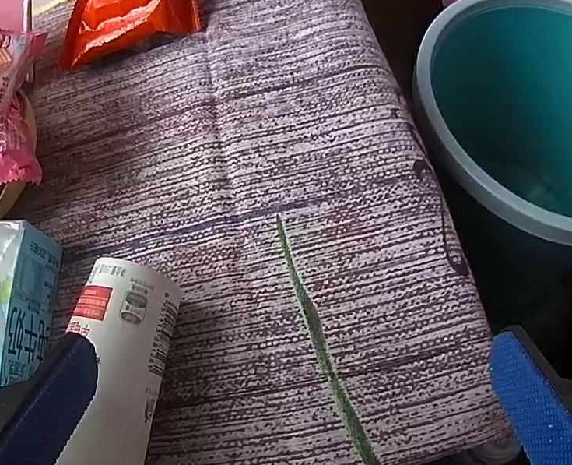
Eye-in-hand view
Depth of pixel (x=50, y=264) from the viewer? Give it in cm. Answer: roughly 23.4 cm
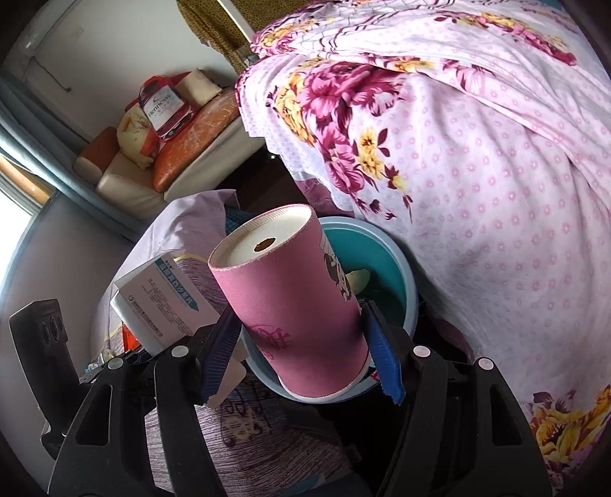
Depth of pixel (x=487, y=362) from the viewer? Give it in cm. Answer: roughly 5.8 cm
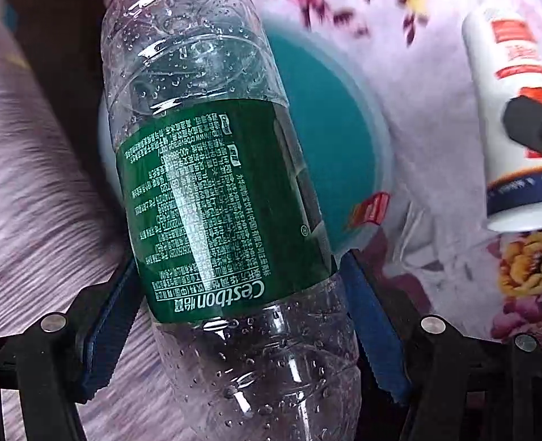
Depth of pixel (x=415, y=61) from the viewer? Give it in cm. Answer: roughly 27.5 cm
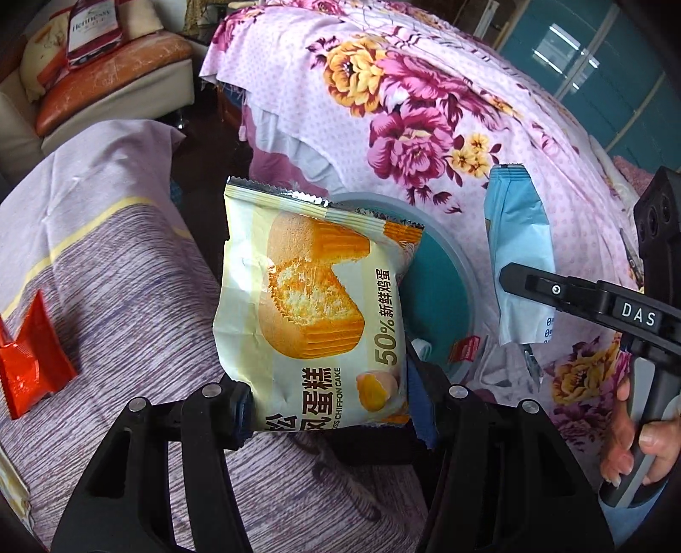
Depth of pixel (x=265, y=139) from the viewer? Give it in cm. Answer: roughly 44.5 cm
